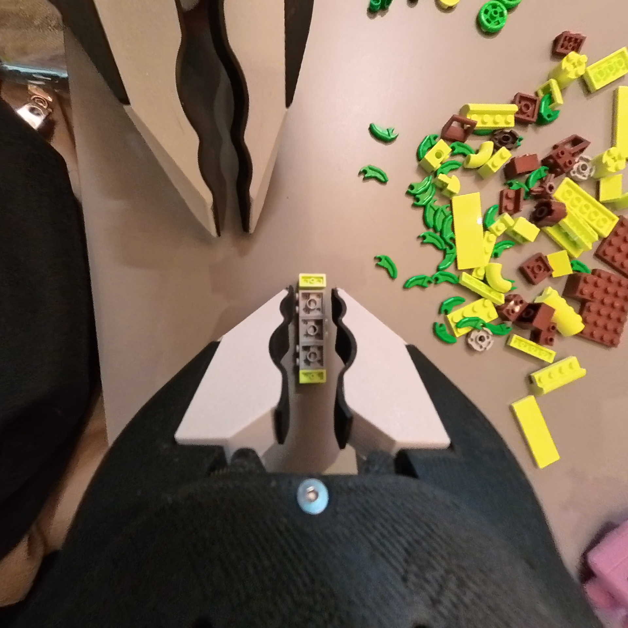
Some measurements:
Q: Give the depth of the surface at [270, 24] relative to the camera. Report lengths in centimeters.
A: 10.4 cm.
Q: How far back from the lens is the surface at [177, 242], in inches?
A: 6.4 in.
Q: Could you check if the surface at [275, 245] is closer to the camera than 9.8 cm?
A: No.
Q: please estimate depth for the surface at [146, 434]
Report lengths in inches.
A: 2.5 in.
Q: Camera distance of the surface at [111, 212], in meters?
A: 0.160 m.
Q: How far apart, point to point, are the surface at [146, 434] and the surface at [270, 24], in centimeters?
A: 15.1 cm.
